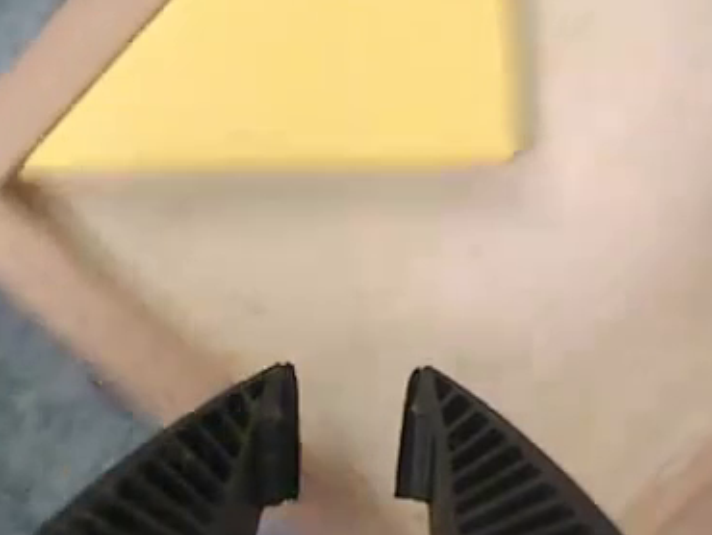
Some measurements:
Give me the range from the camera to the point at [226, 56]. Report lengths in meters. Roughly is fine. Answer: 0.13 m
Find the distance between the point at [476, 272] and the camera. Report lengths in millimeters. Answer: 141 mm
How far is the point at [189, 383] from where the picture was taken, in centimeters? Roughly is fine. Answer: 14 cm
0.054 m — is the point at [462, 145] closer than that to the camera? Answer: no
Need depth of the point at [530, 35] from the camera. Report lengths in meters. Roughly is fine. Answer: 0.13 m
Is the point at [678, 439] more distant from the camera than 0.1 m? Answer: yes
